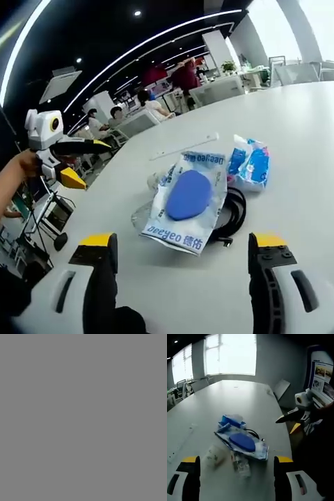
i need the depth for the blue tissue pack at pixel 231,421
Use centimeters. Answer in a sentence.
=> Seen from the camera, the blue tissue pack at pixel 231,421 lies at a depth of 40.6 cm.
How far away from the viewer does the white table at pixel 247,400 sit in centimeters? Answer in a sentence.
=> The white table at pixel 247,400 sits 69.1 cm from the camera.
Find the distance between the pale cup at pixel 213,456 and the camera. Use centimeters. Answer in a sentence.
=> The image puts the pale cup at pixel 213,456 at a depth of 21.3 cm.
Could you estimate how far the blue oval sponge at pixel 242,442 is from the camera in centimeters? Answer in a sentence.
=> The blue oval sponge at pixel 242,442 lies at roughly 26.7 cm from the camera.
